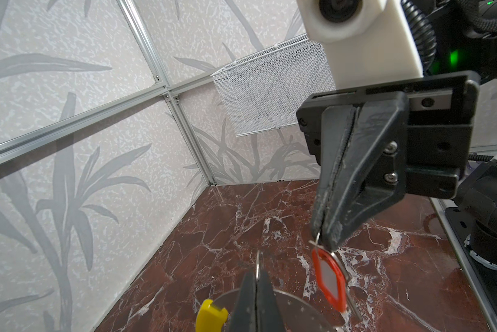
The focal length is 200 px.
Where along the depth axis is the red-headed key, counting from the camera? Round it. ~10 cm
